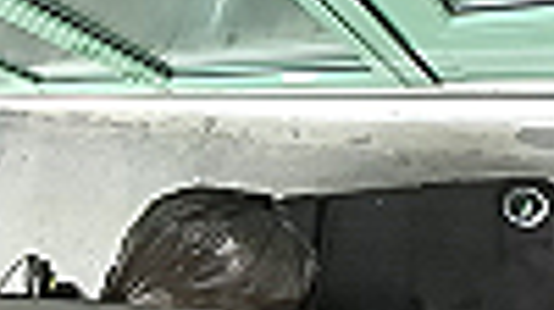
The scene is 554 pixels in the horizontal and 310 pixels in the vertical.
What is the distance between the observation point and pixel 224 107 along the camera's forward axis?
150.5 cm

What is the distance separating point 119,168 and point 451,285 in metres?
1.254

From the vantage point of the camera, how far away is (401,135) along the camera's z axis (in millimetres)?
1141

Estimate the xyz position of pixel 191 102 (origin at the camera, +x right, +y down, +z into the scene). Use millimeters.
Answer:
(-278, -171, 1600)

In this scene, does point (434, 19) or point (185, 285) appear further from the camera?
point (434, 19)

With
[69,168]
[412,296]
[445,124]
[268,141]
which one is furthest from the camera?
[69,168]

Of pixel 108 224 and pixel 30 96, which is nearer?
pixel 108 224

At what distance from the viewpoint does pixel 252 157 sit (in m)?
1.381

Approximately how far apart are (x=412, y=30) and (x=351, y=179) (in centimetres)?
39.6

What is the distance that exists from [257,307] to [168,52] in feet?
3.303

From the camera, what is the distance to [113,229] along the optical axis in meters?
1.654

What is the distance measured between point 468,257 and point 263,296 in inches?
13.18

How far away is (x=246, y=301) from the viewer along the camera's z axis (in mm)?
644

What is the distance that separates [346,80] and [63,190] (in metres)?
1.245

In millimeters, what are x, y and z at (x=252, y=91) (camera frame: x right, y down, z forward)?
(-72, -183, 1422)

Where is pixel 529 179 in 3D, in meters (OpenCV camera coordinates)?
(0.360, 0.035, 0.741)

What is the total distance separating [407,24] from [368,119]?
1.114 feet

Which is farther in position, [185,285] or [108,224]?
[108,224]

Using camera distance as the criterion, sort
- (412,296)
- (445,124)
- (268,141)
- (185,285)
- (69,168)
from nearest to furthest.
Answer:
(185,285), (412,296), (445,124), (268,141), (69,168)

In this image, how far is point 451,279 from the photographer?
0.787 meters

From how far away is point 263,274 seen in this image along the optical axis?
63.9cm

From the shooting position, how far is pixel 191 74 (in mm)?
1553

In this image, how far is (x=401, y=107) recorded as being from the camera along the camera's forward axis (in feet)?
3.805
